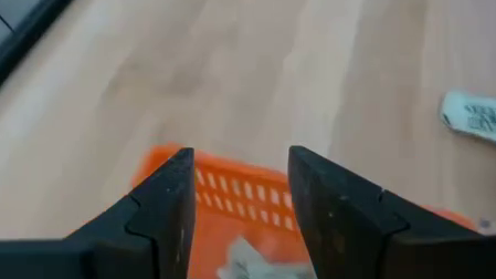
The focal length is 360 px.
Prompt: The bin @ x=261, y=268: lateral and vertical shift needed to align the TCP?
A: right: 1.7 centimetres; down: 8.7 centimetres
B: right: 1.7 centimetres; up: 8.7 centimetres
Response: A

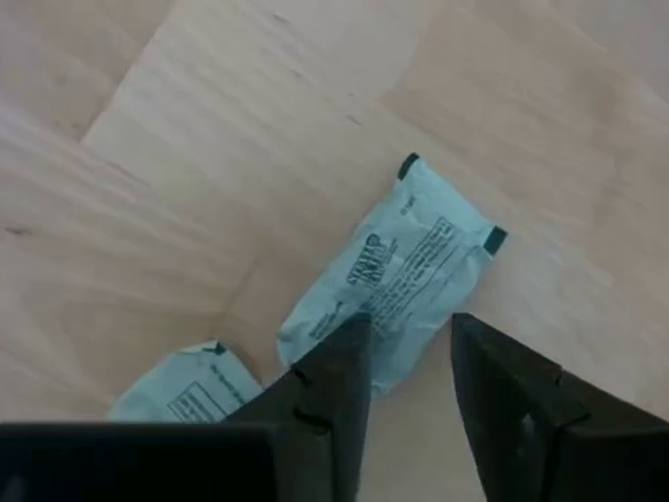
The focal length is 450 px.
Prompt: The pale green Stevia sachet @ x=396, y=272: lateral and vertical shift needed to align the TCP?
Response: left: 0.3 centimetres; up: 1.4 centimetres

